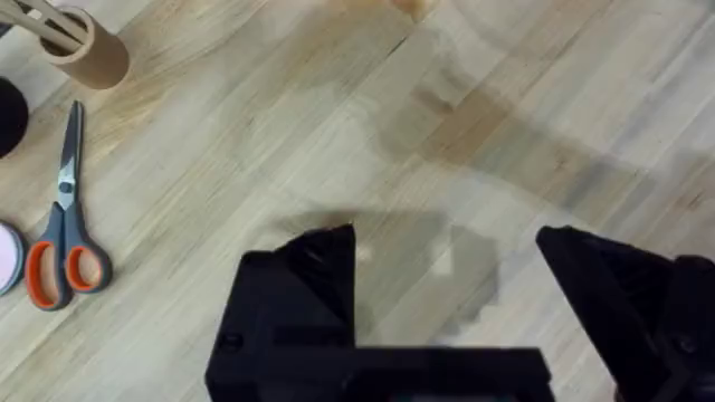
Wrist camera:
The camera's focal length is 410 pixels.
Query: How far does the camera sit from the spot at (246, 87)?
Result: 0.429 meters
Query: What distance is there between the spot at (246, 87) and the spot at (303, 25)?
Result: 0.092 meters
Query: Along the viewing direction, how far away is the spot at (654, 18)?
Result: 0.439 meters
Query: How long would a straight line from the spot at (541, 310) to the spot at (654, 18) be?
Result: 0.338 meters
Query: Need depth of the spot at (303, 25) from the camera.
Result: 0.437 meters
